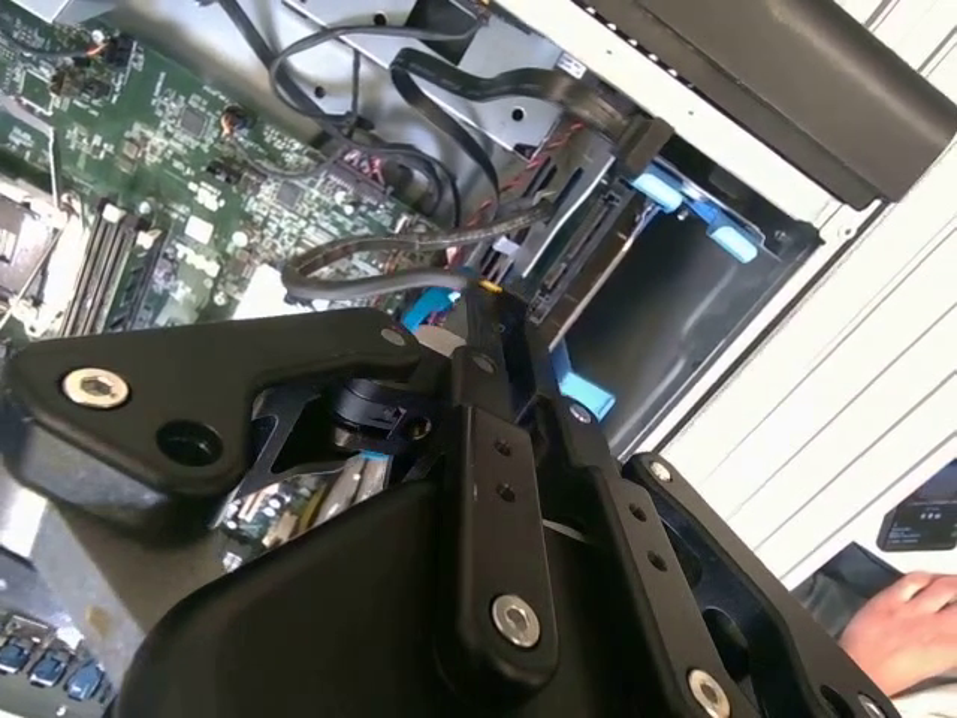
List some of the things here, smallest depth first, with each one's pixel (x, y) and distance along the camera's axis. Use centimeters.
- black electronic device: [509, 564], 7.4 cm
- green motherboard: [217, 193], 32.7 cm
- black electronic device: [926, 519], 56.3 cm

